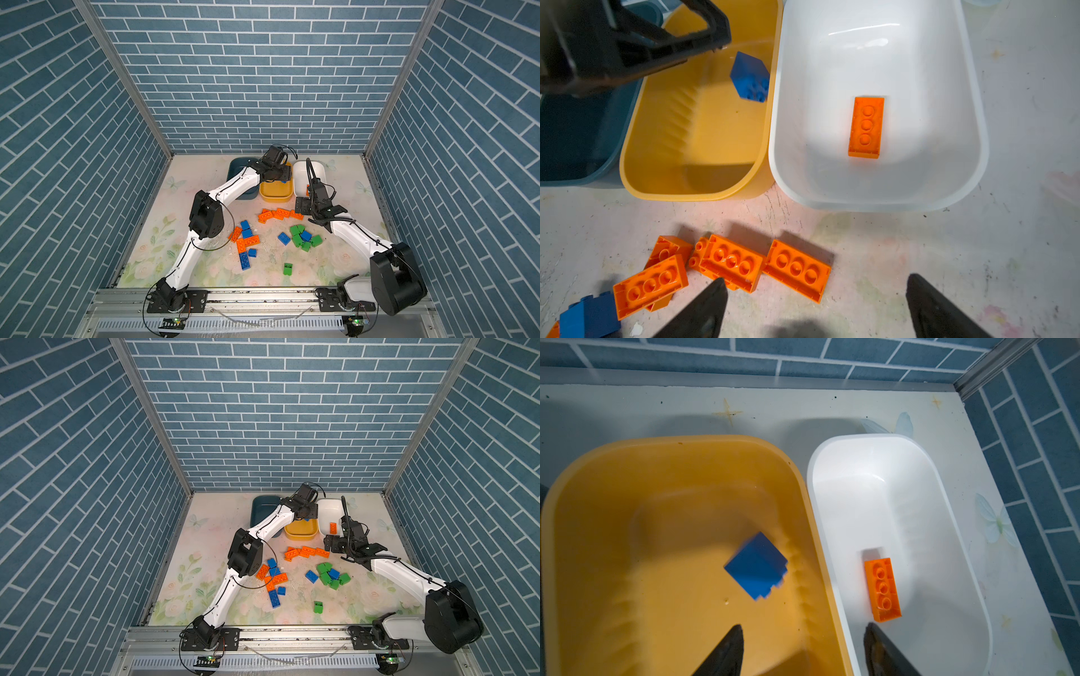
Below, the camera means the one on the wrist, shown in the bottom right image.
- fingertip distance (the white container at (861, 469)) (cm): 20
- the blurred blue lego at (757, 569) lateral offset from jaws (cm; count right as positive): -4
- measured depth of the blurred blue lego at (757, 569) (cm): 16
